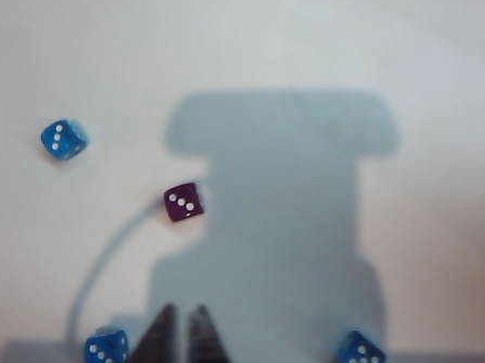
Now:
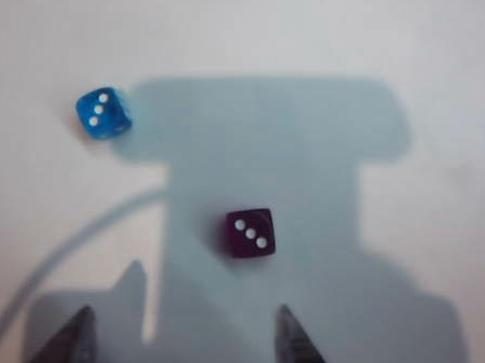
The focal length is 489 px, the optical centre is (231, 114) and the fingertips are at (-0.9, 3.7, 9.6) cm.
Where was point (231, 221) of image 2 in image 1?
[167, 196]
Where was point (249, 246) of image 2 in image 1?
[181, 210]
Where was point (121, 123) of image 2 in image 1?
[77, 144]
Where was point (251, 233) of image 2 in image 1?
[181, 201]
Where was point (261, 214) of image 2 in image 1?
[188, 187]
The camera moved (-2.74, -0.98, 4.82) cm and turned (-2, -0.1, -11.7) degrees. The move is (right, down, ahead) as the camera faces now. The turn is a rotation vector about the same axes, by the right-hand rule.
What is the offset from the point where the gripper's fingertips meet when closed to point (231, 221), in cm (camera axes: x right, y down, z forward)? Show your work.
In image 1: (167, 196)
Lens distortion: small
Without the rotation = (167, 196) rotated by (2, 0.1, 11.7) degrees = (155, 164)
Shift in x = 155 − 231 = -76 px
Pixels from centre = 155 − 231 = -76 px
Depth = (focal length × move right − pixels from centre × move ahead) ÷ shift = (489 × (-2.74) − (-76) × 4.82) ÷ (-76) = (-1339.86 − (-366.32)) ÷ (-76) = -973.54 ÷ (-76) = 12.8 cm
Right of the camera = (x − centre x) × depth ÷ focal length = (231 − 231) × 12.8 ÷ 489 = 0.0 cm
Down from the camera = (y − centre y) × depth ÷ focal length = (221 − 114) × 12.8 ÷ 489 = 2.8 cm
From the fingertips = (right, down, depth) − fingertips = (0.0, 2.8, 12.8) − (-0.9, 3.7, 9.6) = (0.9, -0.9, 3.2) cm
Between the fingers? no
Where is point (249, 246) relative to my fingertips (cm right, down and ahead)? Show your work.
In image 1: (181, 210)
Lens distortion: small
Without the rotation = (181, 210) rotated by (2, 0.1, 11.7) degrees = (166, 181)
Shift in x = 166 − 249 = -83 px
Pixels from centre = 166 − 231 = -65 px
Depth = (focal length × move right − pixels from centre × move ahead) ÷ shift = (489 × (-2.74) − (-65) × 4.82) ÷ (-83) = (-1339.86 − (-313.3)) ÷ (-83) = -1026.56 ÷ (-83) = 12.4 cm
Right of the camera = (x − centre x) × depth ÷ focal length = (249 − 231) × 12.4 ÷ 489 = 0.5 cm
Down from the camera = (y − centre y) × depth ÷ focal length = (246 − 114) × 12.4 ÷ 489 = 3.3 cm
From the fingertips = (right, down, depth) − fingertips = (0.5, 3.3, 12.4) − (-0.9, 3.7, 9.6) = (1.4, -0.4, 2.8) cm
Between the fingers? no
